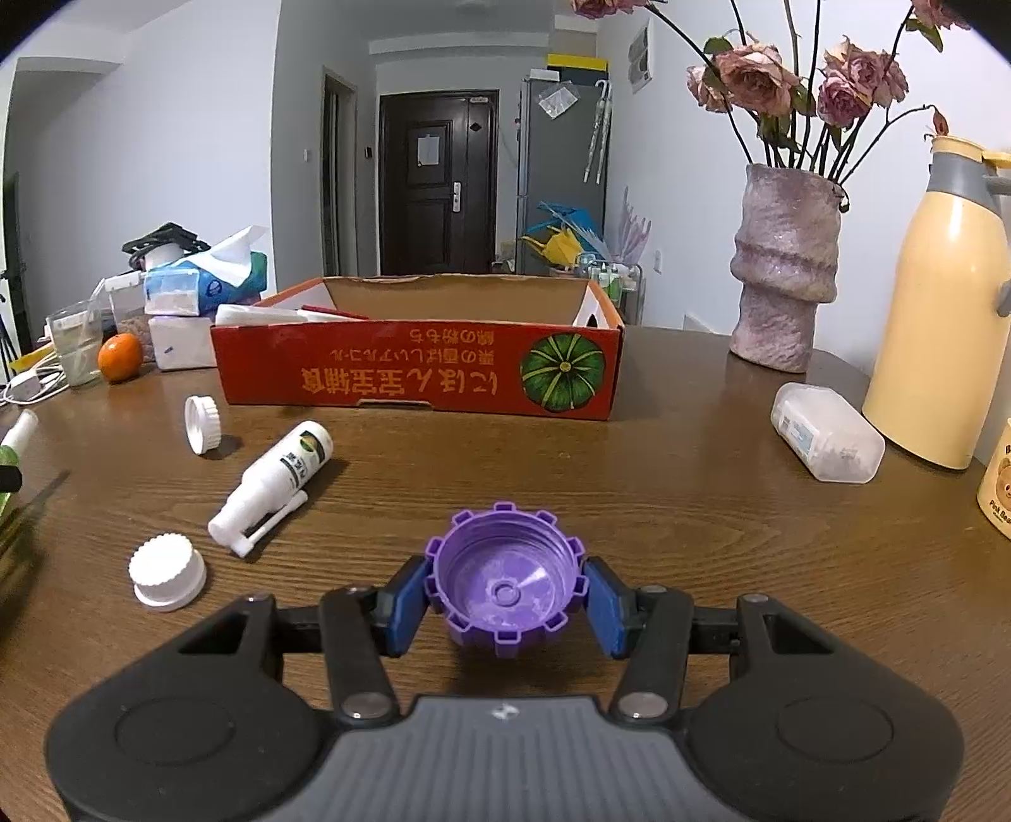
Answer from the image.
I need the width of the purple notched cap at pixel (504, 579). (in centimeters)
4.9 cm
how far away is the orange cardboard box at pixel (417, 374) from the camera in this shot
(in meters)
0.343 m
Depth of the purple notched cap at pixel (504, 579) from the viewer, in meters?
0.146 m
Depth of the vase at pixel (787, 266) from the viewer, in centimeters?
43.1 cm
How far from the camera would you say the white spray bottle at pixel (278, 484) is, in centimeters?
23.2 cm
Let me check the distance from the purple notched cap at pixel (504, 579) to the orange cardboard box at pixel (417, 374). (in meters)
0.230 m
